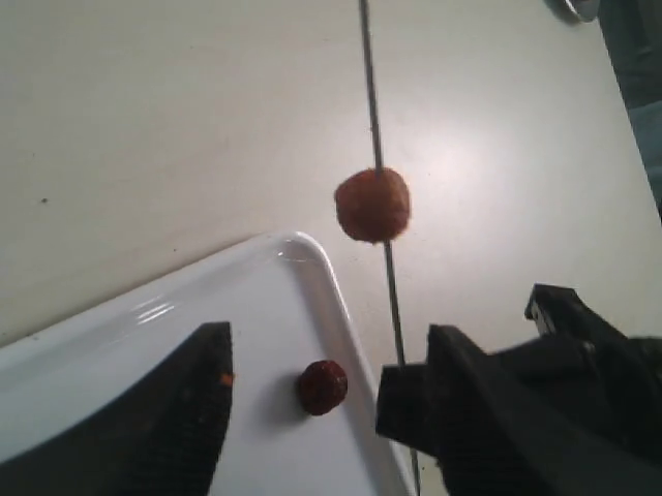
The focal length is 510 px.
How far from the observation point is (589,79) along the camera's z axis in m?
0.66

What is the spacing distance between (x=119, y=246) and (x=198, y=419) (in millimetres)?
142

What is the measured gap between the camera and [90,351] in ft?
0.65

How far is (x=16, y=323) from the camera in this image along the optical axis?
186mm

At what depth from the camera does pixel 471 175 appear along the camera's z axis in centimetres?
42.2

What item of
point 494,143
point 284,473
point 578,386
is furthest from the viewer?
point 494,143

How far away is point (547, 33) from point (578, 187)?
0.18 m

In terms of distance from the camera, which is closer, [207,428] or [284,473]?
[207,428]

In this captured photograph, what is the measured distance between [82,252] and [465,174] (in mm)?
303

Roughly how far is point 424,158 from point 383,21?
0.10 metres

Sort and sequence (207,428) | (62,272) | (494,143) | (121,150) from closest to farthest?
1. (207,428)
2. (62,272)
3. (121,150)
4. (494,143)

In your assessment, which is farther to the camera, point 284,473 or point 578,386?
point 284,473

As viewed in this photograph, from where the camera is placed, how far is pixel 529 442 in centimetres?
7.2

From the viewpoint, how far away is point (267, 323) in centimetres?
25.7

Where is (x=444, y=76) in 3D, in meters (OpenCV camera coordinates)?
(0.094, -0.121, 0.418)

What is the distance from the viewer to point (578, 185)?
0.57m

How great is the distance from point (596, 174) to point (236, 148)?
512 mm

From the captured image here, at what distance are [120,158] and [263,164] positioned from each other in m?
0.08

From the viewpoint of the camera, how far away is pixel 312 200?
0.971 ft

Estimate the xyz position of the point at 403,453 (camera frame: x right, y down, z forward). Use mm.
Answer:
(45, 138, 310)

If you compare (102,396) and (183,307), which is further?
(183,307)

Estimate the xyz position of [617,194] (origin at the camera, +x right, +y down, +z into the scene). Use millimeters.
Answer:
(367, -38, 656)

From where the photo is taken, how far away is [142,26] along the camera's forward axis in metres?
0.24
